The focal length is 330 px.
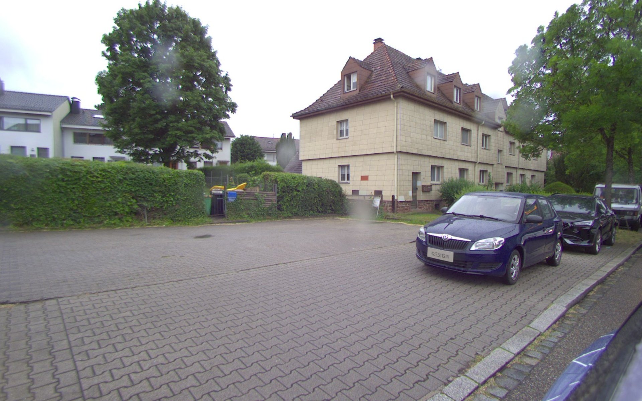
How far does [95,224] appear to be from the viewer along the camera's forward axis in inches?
415

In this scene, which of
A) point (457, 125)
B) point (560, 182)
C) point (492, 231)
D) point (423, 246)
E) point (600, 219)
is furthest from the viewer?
point (560, 182)

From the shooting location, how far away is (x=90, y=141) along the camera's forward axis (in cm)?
3838

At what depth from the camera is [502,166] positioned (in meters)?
27.1

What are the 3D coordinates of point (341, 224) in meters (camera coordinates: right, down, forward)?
(1.01, 1.10, 13.57)

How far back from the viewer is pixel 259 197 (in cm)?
1471

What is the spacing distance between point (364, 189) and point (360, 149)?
7.19 ft

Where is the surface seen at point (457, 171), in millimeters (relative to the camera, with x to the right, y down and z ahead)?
(9281, -1570, 21923)

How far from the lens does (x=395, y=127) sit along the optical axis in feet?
57.2

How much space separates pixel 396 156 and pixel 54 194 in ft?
47.1

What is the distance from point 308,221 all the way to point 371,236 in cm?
527

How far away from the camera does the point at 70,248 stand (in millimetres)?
6854

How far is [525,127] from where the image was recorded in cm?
1509

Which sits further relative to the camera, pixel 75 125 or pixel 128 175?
pixel 75 125

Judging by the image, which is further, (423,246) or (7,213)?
(7,213)

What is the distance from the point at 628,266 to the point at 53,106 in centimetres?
4401

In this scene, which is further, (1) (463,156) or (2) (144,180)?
(1) (463,156)

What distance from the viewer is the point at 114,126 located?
27752mm

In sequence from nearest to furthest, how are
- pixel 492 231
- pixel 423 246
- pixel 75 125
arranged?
pixel 492 231 → pixel 423 246 → pixel 75 125

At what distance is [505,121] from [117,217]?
1696 centimetres

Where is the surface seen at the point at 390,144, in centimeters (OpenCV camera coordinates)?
(392, -269, 1766)

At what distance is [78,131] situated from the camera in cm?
3703

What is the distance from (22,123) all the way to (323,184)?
110 feet
